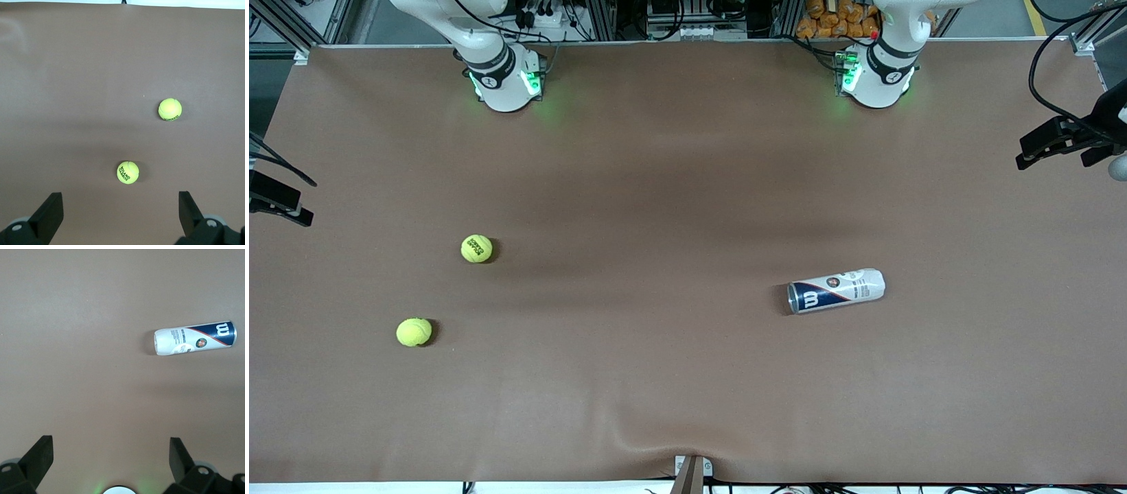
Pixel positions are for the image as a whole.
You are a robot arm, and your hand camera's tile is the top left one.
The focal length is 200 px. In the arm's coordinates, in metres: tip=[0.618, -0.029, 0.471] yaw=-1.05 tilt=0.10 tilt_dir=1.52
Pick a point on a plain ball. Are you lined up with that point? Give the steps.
Plain ball: pixel (169, 109)
Where the gripper would land: (142, 133)
Offset right in the image ~ 0.082 m
Offset up in the image ~ 0.073 m
Image right, in the arm's axes = (cos(yaw), sin(yaw)) = (cos(-1.05), sin(-1.05)) = (0.498, -0.867)
Image up, in the arm's axes = (-sin(yaw), cos(yaw)) = (0.867, 0.498)
Move = offset right * image right + offset up * image up = 0.082 * (0.498, -0.867) + 0.073 * (0.867, 0.498) = (0.104, -0.035) m
Goal = tip + move = (0.618, -0.029) + (0.104, -0.035) = (0.722, -0.064) m
Distance to move = sqrt(0.104**2 + (-0.035)**2) = 0.110 m
Lined up (within 0.02 m)? 0.110 >= 0.02, so no
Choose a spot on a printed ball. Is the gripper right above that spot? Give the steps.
Printed ball: pixel (128, 172)
Where the gripper would land: (142, 133)
Offset right in the image ~ -0.040 m
Offset up in the image ~ -0.112 m
Image right, in the arm's axes = (cos(yaw), sin(yaw)) = (cos(-1.05), sin(-1.05)) = (0.498, -0.867)
Image up, in the arm's axes = (-sin(yaw), cos(yaw)) = (0.867, 0.498)
Move = offset right * image right + offset up * image up = -0.040 * (0.498, -0.867) + (-0.112) * (0.867, 0.498) = (-0.117, -0.021) m
Goal = tip + move = (0.618, -0.029) + (-0.117, -0.021) = (0.501, -0.050) m
Distance to move = sqrt((-0.117)**2 + (-0.021)**2) = 0.119 m
Lined up (within 0.02 m)? 0.119 >= 0.02, so no
